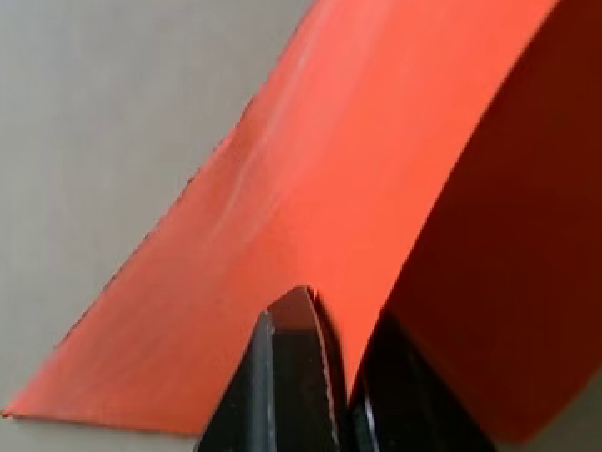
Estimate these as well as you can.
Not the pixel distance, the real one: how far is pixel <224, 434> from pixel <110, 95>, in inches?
3.8 in.
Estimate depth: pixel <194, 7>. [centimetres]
14.2 cm.
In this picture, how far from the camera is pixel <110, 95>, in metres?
0.142 m.
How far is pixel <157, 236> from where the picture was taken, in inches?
5.2 in.
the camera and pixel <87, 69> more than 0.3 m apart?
No.
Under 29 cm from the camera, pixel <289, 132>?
Yes.
